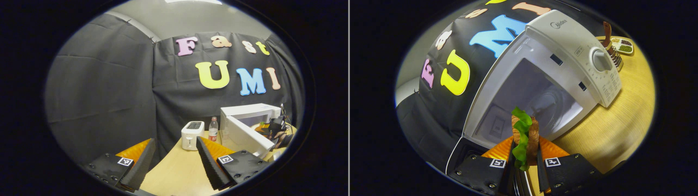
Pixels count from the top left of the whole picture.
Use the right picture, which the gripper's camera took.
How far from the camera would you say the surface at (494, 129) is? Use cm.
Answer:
approx. 24.5 centimetres
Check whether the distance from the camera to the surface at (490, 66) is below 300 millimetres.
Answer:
no
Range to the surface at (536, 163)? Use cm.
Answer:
approx. 8.3 centimetres
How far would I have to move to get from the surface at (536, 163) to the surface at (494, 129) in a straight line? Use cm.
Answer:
approx. 19.5 centimetres
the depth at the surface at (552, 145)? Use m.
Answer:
approx. 0.098 metres
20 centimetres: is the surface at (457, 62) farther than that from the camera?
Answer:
yes
